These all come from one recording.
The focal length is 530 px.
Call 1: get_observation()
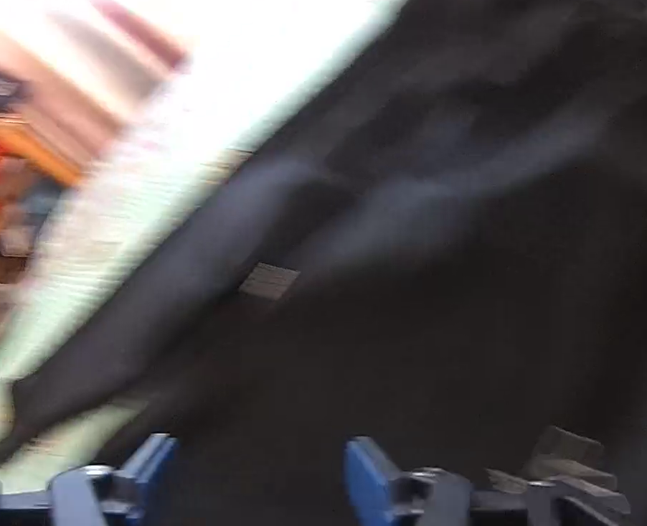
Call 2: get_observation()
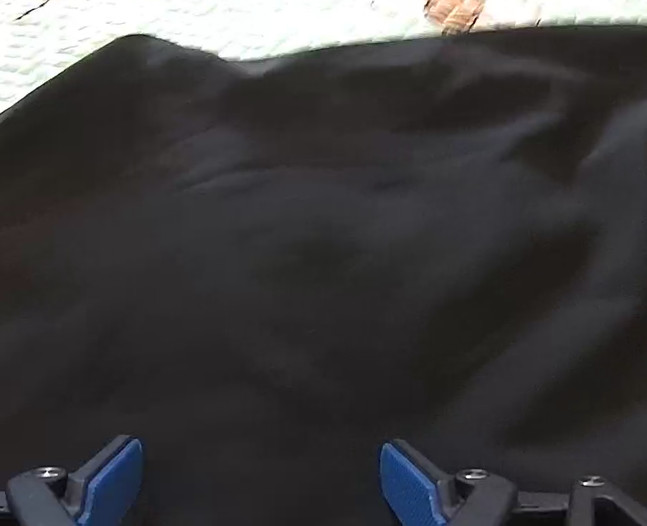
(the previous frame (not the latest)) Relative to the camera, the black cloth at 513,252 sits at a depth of eight inches.
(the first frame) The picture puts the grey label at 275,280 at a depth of thirteen inches.
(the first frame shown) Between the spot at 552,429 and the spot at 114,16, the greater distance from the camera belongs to the spot at 114,16.
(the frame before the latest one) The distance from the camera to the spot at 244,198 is eighteen inches.
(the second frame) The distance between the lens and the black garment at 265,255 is seven inches.
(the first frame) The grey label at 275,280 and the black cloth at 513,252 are six inches apart.
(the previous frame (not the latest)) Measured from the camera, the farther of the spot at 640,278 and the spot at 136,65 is the spot at 136,65.
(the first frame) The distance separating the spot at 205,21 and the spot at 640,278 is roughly ninety-nine inches.
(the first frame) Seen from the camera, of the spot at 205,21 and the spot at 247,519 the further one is the spot at 205,21.
